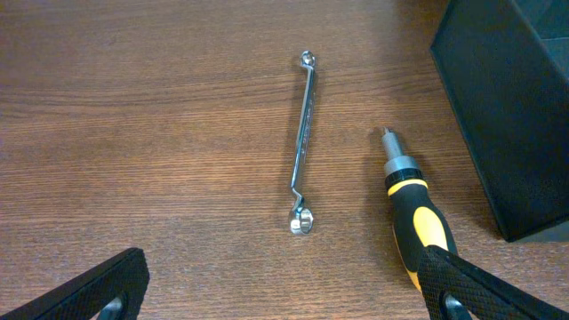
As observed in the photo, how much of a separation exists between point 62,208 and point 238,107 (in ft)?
0.509

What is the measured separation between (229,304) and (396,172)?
132 mm

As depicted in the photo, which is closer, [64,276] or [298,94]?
[64,276]

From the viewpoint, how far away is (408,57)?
0.864 ft

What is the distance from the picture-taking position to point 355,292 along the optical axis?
17.2 centimetres

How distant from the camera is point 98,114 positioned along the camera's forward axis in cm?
25.8

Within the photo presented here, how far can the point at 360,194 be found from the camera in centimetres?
20.2

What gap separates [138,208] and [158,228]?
24 mm

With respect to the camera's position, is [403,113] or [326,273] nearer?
[326,273]

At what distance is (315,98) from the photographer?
24.8cm

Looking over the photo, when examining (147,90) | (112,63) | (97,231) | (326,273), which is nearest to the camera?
(326,273)

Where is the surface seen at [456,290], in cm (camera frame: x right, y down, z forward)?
(4.6, 3.5, 7.6)

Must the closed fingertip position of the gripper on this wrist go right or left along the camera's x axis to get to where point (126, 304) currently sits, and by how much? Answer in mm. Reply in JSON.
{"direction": "left", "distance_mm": 45}

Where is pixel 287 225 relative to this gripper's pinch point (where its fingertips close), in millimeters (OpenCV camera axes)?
(3, 10, 100)

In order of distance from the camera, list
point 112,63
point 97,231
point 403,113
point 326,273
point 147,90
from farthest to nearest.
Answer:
1. point 112,63
2. point 147,90
3. point 403,113
4. point 97,231
5. point 326,273

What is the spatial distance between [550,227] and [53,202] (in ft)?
1.054

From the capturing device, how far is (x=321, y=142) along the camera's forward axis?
0.225m

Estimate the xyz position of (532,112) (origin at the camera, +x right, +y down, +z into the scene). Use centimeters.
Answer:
(13.8, -2.7, 15.9)

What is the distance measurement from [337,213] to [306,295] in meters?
0.056

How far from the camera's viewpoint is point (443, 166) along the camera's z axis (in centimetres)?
20.7

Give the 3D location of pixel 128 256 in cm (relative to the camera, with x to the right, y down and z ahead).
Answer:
(-4.7, 2.9, 8.5)

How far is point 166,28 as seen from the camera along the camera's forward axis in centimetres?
31.4

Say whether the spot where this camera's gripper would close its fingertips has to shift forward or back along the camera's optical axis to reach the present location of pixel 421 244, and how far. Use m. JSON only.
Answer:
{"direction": "forward", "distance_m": 0.060}

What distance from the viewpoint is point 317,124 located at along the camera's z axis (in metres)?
0.235

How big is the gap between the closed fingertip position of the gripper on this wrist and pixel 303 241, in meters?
0.097

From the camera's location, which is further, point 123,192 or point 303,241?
point 123,192

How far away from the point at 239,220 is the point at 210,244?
24 millimetres
